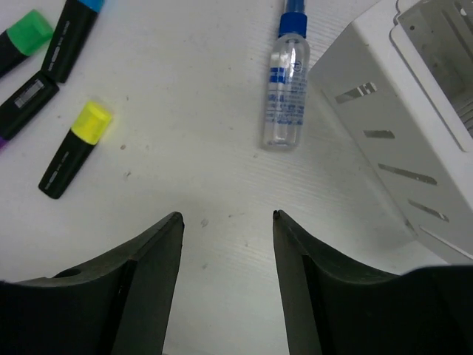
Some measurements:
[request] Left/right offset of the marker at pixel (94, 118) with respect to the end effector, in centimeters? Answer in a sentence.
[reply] The lateral shift required before the jaws line up with the marker at pixel (94, 118) is 12.5 centimeters left.
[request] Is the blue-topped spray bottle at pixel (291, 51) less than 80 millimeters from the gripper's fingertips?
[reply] No
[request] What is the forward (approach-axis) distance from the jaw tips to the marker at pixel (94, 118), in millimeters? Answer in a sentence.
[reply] In the pointing direction, the distance still to close between the jaws and the marker at pixel (94, 118) is 131 millimeters.
